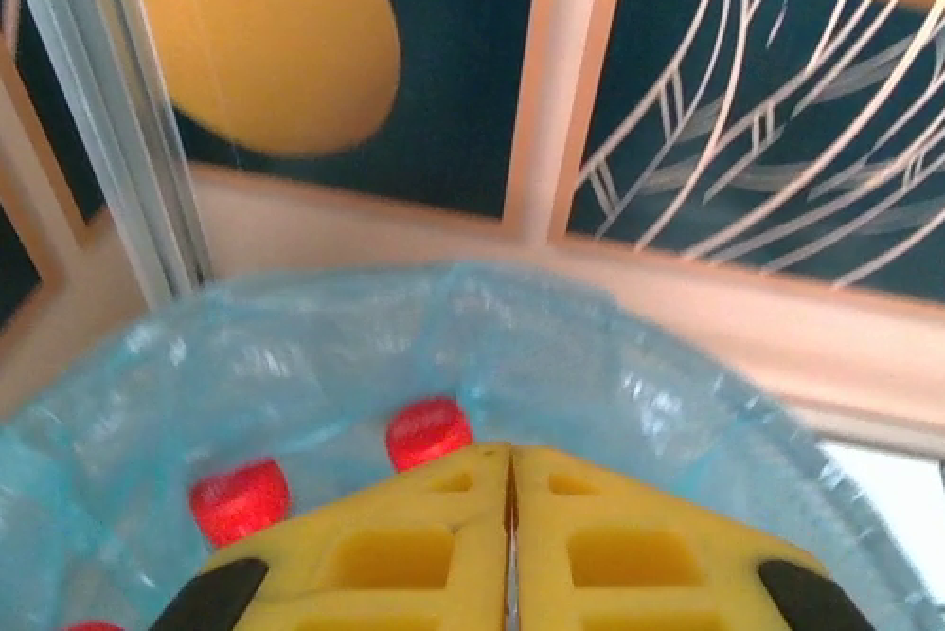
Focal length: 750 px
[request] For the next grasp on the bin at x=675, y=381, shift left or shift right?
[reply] right
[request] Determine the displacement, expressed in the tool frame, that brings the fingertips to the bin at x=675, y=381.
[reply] right by 50 millimeters, down by 73 millimeters and forward by 108 millimeters
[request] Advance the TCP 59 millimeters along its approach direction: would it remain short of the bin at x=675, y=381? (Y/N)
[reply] Y
